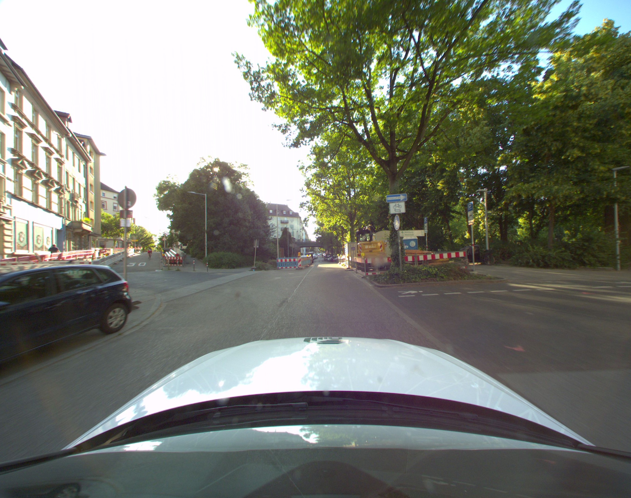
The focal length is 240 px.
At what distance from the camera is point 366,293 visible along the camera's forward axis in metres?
7.76

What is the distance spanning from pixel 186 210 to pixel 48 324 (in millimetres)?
24053

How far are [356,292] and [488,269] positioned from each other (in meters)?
8.34

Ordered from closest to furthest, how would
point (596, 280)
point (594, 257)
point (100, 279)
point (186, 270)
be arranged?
point (100, 279) < point (596, 280) < point (594, 257) < point (186, 270)

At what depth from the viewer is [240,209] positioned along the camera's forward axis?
2707 cm

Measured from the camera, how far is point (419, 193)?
2451 centimetres

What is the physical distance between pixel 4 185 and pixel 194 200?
42.2 ft

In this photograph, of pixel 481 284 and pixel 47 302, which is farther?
pixel 481 284

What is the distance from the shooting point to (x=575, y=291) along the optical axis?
6729mm

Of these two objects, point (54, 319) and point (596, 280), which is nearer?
point (54, 319)

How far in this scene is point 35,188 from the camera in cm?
2271

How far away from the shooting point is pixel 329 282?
10.9 meters

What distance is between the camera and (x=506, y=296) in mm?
6532

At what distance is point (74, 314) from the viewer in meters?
4.07

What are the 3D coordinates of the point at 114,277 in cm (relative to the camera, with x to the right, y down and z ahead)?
(-435, 62, 501)

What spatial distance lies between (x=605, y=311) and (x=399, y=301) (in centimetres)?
409

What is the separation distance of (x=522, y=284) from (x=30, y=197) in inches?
1420

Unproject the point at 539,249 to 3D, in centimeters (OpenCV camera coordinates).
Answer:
(1193, 12, 1283)

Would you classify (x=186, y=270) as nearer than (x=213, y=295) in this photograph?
No

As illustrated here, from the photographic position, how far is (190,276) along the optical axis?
1521 centimetres

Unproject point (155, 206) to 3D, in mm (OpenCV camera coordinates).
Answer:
(-34118, -8399, 49021)

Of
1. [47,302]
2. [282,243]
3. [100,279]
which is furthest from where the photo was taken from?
[282,243]

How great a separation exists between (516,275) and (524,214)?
553 inches
